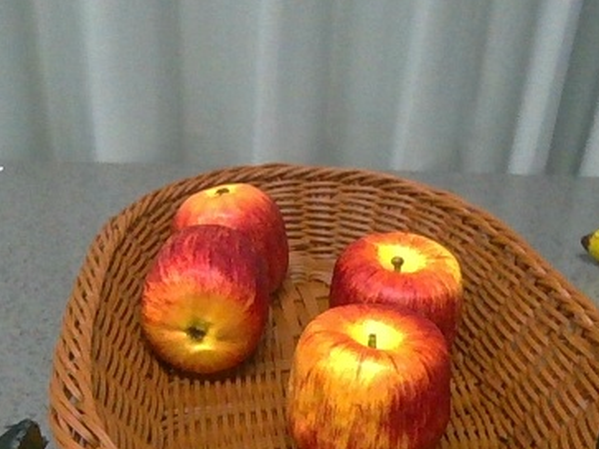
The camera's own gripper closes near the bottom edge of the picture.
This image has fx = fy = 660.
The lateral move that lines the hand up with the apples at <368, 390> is 3 cm right.
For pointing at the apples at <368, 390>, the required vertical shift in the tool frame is down.
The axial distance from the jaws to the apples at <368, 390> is 11 cm.
